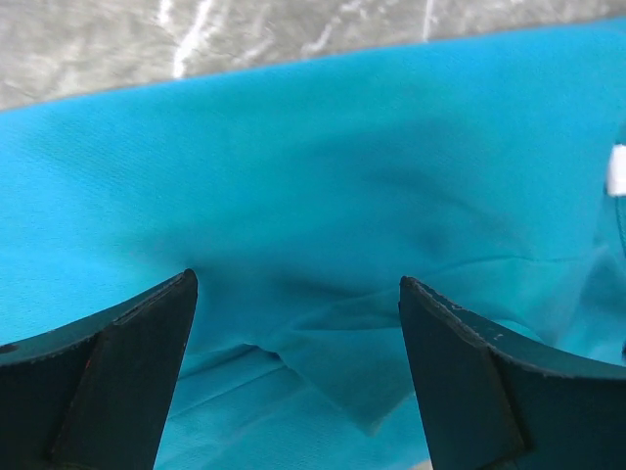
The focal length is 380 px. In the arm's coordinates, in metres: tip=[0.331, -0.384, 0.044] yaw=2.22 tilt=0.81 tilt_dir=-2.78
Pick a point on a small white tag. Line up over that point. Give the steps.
Small white tag: pixel (616, 180)
Where the gripper would land: (286, 273)
Gap right in the image ≈ 0.177 m
Gap up in the image ≈ 0.044 m
Image right, in the arm's axes = (cos(yaw), sin(yaw)) = (cos(2.22), sin(2.22)) = (-0.605, 0.797)
Image up, in the arm's axes = (-sin(yaw), cos(yaw)) = (-0.797, -0.605)
Move = gap right · image right + gap up · image up = 0.177 · (-0.605, 0.797) + 0.044 · (-0.797, -0.605) = (-0.142, 0.114) m
Target = tip + move = (0.331, -0.384) + (-0.142, 0.114) = (0.189, -0.270) m
Length of the move = √((-0.142)² + 0.114²) = 0.182 m
Lined up already (within 0.02 m)? 0.182 ≥ 0.02, so no
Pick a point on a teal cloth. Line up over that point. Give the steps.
Teal cloth: pixel (444, 164)
Where the gripper would land: (286, 273)
Gap right in the image ≈ 0.073 m
Gap up in the image ≈ 0.049 m
Image right, in the arm's axes = (cos(yaw), sin(yaw)) = (cos(2.22), sin(2.22)) = (-0.605, 0.797)
Image up, in the arm's axes = (-sin(yaw), cos(yaw)) = (-0.797, -0.605)
Move = gap right · image right + gap up · image up = 0.073 · (-0.605, 0.797) + 0.049 · (-0.797, -0.605) = (-0.083, 0.029) m
Target = tip + move = (0.331, -0.384) + (-0.083, 0.029) = (0.248, -0.355) m
Length of the move = √((-0.083)² + 0.029²) = 0.088 m
Lined up already (within 0.02 m)? 0.088 ≥ 0.02, so no
